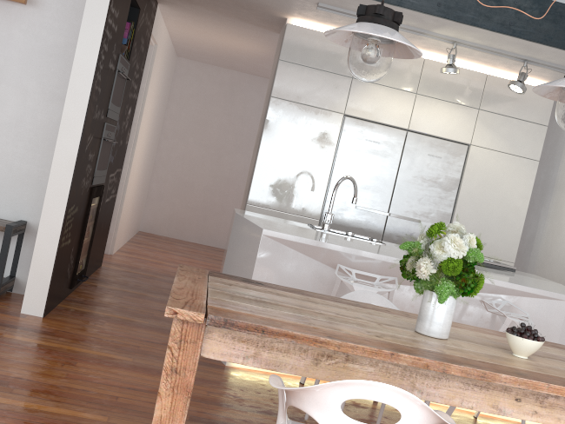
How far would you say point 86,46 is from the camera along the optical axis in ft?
15.7

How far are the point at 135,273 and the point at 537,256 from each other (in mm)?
3710

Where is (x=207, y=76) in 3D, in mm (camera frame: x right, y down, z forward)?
(-1055, -1899, 10903)

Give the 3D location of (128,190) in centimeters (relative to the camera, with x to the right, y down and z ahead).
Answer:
(-165, -23, 829)

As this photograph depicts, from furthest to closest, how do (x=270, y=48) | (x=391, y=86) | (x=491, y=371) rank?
(x=270, y=48) > (x=391, y=86) > (x=491, y=371)

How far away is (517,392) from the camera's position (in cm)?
252

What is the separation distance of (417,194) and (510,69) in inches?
51.4

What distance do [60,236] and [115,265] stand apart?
2681 millimetres

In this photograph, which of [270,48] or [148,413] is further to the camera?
[270,48]

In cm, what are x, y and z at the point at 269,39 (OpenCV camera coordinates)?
(-13, -173, 776)

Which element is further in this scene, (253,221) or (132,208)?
(132,208)

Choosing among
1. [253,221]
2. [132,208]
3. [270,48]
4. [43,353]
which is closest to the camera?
[43,353]

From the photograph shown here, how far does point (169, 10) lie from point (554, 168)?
3.89 m

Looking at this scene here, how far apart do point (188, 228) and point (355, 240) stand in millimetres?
6266

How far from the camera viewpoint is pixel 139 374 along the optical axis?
13.5 ft

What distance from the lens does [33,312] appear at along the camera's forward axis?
4870mm

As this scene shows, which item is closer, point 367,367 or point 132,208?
point 367,367

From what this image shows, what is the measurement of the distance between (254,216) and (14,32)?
6.77 ft

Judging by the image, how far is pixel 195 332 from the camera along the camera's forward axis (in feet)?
7.88

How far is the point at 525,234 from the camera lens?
7219mm

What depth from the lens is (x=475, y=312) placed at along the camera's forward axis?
4.74 m

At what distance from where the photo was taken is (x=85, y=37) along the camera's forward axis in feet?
15.7

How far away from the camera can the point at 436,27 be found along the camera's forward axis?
18.4ft
